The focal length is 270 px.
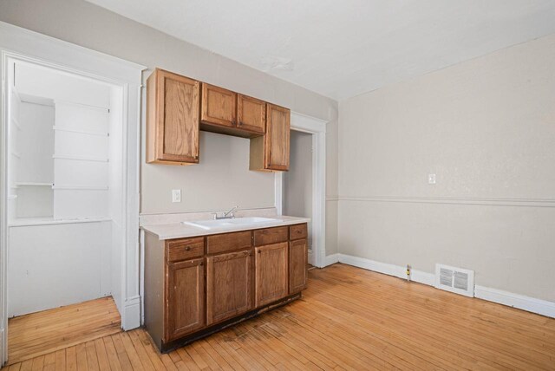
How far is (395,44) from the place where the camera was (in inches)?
105

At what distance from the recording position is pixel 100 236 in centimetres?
288

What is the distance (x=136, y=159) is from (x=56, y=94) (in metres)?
1.38

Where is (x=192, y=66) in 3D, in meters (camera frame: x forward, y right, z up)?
(2.65, -0.84, 1.19)

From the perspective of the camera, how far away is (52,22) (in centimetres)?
192

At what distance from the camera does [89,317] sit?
8.02ft

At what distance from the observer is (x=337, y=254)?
4219 millimetres

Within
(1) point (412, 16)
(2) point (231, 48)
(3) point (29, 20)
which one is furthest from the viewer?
(2) point (231, 48)

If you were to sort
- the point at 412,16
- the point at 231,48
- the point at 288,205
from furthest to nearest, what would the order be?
the point at 288,205 → the point at 231,48 → the point at 412,16

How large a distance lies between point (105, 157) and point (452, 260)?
415 centimetres

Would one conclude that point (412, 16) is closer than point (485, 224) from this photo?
Yes

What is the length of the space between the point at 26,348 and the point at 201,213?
1597 mm

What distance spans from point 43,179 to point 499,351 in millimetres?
4478

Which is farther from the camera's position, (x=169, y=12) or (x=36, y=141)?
(x=36, y=141)

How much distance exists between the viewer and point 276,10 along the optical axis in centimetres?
218

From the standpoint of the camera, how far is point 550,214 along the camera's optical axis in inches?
98.3

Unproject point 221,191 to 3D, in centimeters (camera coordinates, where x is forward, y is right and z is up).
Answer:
(288, -60, -6)

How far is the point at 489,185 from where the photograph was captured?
2840 mm

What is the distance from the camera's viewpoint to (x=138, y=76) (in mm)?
2299

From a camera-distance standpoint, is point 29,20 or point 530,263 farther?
point 530,263

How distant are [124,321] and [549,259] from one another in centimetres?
385

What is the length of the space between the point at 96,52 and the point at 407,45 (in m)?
2.81

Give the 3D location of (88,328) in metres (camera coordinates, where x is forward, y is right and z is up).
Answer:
(2.26, -1.60, -1.21)
